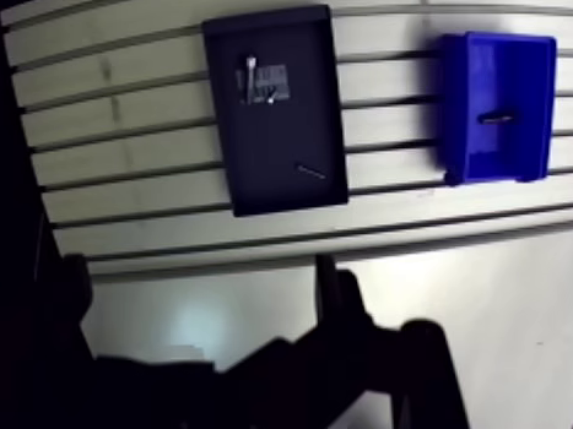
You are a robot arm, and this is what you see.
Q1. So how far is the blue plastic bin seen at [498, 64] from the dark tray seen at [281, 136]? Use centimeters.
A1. About 25.8 centimeters apart.

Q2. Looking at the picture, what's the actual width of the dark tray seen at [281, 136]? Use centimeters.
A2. 12.6 centimeters, roughly.

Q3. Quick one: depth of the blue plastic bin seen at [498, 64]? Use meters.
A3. I'd say 0.468 meters.

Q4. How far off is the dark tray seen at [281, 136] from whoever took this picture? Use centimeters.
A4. 49.6 centimeters.

